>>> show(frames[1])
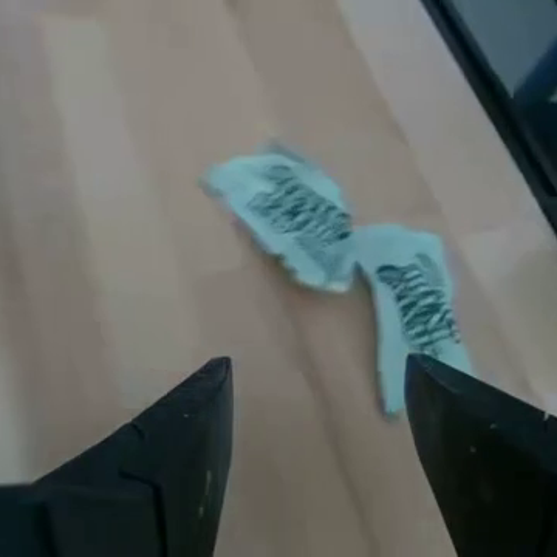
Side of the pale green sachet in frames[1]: right.
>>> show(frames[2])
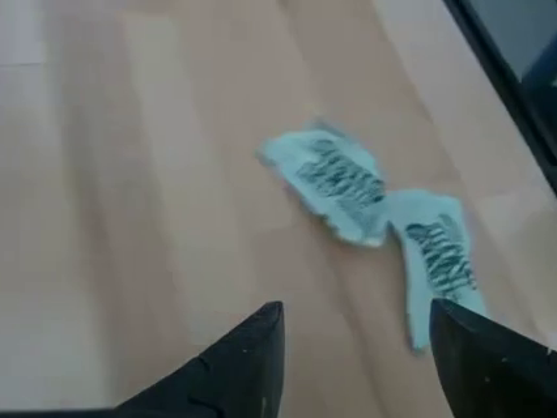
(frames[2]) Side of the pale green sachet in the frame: right.
